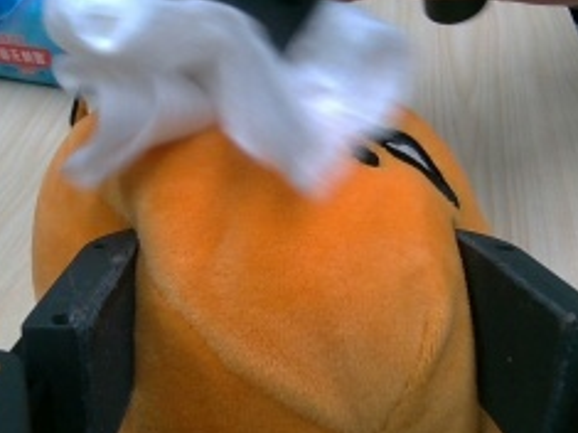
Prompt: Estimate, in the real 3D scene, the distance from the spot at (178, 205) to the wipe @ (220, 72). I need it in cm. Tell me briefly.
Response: Approximately 2.4 cm.

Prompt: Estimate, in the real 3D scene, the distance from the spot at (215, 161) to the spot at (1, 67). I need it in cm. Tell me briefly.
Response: Approximately 31.2 cm.

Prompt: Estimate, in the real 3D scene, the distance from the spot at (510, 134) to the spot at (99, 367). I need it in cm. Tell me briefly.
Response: Approximately 24.7 cm.

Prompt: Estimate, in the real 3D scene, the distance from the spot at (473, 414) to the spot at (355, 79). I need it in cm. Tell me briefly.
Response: Approximately 6.3 cm.

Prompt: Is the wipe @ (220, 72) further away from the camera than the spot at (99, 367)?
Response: yes

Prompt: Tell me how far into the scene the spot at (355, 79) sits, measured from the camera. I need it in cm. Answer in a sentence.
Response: I'd estimate 10.4 cm.

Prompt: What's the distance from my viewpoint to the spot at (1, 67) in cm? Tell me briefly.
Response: Estimated at 33.8 cm.

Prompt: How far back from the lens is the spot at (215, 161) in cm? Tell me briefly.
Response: Around 9.5 cm.

